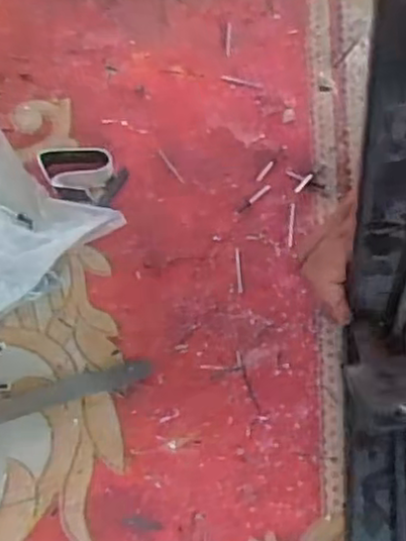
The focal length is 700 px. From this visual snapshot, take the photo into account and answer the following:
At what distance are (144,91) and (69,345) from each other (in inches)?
8.59

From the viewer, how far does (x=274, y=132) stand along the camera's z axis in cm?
55.7

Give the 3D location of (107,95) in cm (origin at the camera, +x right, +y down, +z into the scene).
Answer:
(-7.6, -14.0, 58.7)

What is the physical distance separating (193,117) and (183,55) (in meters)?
0.060

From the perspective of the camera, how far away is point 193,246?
1.718 ft

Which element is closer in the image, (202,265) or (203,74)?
(202,265)

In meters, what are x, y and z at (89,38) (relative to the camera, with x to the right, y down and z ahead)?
(-0.093, -0.192, 0.610)

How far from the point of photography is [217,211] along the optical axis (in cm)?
53.6

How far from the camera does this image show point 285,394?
47.5 cm

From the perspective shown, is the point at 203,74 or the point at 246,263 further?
the point at 203,74

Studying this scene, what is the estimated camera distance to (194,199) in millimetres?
541

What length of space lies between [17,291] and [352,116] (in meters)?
0.289

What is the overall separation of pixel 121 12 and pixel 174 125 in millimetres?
122

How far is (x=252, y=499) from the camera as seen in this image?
1.471ft

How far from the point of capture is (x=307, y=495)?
44.8 centimetres

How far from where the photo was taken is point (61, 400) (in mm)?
484

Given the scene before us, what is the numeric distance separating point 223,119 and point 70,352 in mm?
218

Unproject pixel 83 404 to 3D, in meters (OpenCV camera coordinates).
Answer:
(-0.080, 0.092, 0.483)

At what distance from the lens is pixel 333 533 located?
438 mm

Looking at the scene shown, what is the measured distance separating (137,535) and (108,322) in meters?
0.147
